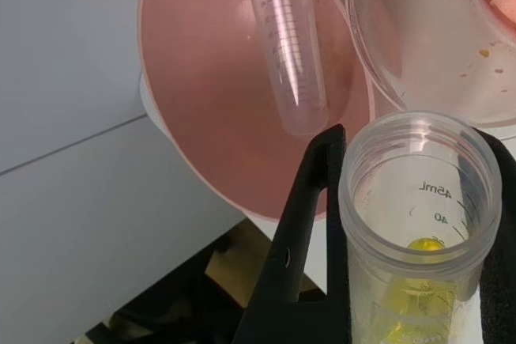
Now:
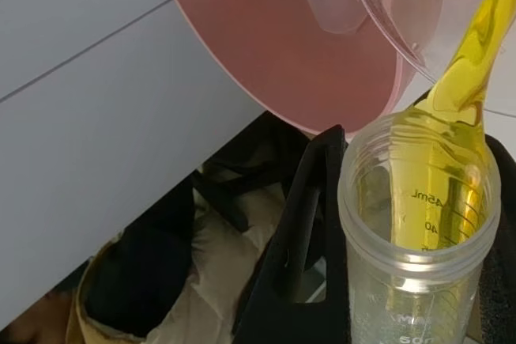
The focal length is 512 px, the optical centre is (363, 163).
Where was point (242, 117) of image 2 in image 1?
[167, 260]
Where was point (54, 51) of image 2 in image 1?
[3, 154]
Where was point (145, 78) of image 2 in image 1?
[81, 199]
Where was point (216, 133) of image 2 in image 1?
[137, 273]
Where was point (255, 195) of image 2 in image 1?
out of view
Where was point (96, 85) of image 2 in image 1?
[32, 197]
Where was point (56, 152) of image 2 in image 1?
out of view
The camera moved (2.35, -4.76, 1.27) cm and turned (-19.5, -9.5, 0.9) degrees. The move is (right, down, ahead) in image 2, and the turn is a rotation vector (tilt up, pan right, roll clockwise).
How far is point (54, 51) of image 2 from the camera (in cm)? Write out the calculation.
Same point in image 1: (3, 154)
Lens distortion: small
Without the rotation = (3, 154) rotated by (19.5, 9.5, -0.9) degrees = (99, -14)
Parallax in y = -14 - 51 = -65 px
Pixels from centre = -14 - 163 = -177 px
Depth = (focal length * move down - pixels from centre * move ahead) / parallax = (512 * (-4.76) - (-177) * 1.27) / (-65) = (-2437.12 - (-224.79)) / (-65) = -2212.33 / (-65) = 34.0 cm
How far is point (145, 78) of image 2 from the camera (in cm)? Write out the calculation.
Same point in image 1: (81, 199)
Lens distortion: small
Without the rotation = (81, 199) rotated by (19.5, 9.5, -0.9) degrees = (176, 28)
Parallax in y = 28 - 78 = -50 px
Pixels from centre = 28 - 163 = -135 px
Depth = (focal length * move down - pixels from centre * move ahead) / parallax = (512 * (-4.76) - (-135) * 1.27) / (-50) = (-2437.12 - (-171.45)) / (-50) = -2265.67 / (-50) = 45.3 cm
